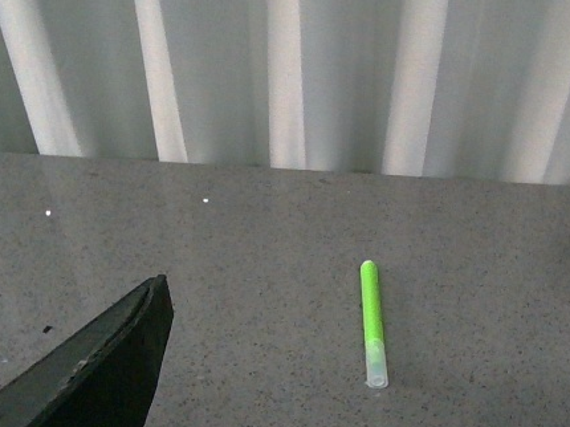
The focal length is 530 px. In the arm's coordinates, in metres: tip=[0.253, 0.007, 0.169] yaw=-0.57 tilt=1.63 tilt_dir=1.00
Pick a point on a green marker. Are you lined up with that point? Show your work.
Green marker: at (371, 304)
Where the gripper would land if lowered straight down: below the image
Offset right in the image ≈ 0.033 m
Offset up in the image ≈ 0.286 m
Image right, in the arm's axes = (cos(yaw), sin(yaw)) = (cos(-0.57), sin(-0.57)) = (0.842, -0.540)
Image up, in the arm's axes = (-sin(yaw), cos(yaw)) = (0.540, 0.842)
Move = offset right · image right + offset up · image up = 0.033 · (0.842, -0.540) + 0.286 · (0.540, 0.842) = (0.182, 0.223) m
Target = tip + move = (0.253, 0.007) + (0.182, 0.223) = (0.435, 0.230) m
Length of the move = √(0.182² + 0.223²) = 0.288 m
Lined up (within 0.02 m)? 0.288 ≥ 0.02, so no
